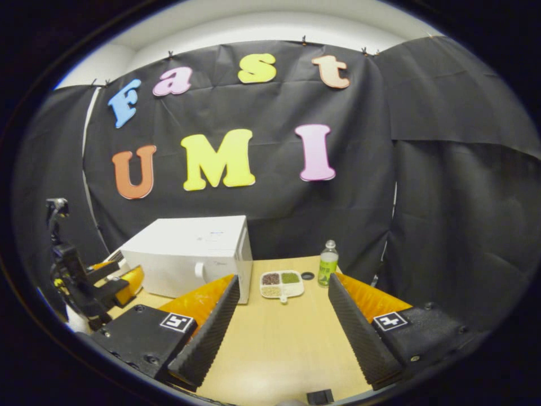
- nearer of the white microwave seen at <190, 253> and the green-labelled bottle seen at <328, 264>: The white microwave.
- depth reading for the dark cap seen at <307, 276>: 65 centimetres.
- front-most of pixel <223, 243>, pixel <416, 246>: Pixel <223, 243>.
